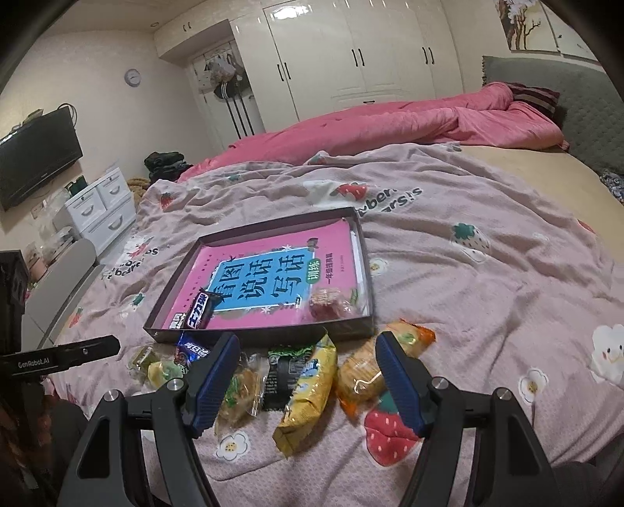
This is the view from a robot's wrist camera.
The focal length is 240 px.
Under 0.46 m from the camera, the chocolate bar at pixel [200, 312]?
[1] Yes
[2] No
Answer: [1]
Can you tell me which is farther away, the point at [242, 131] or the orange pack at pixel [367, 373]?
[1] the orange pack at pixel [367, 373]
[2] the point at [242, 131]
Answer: [2]
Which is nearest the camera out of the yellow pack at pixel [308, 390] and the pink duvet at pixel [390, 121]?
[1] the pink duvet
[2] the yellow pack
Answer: [2]
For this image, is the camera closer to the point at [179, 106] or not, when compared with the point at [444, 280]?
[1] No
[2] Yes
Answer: [1]
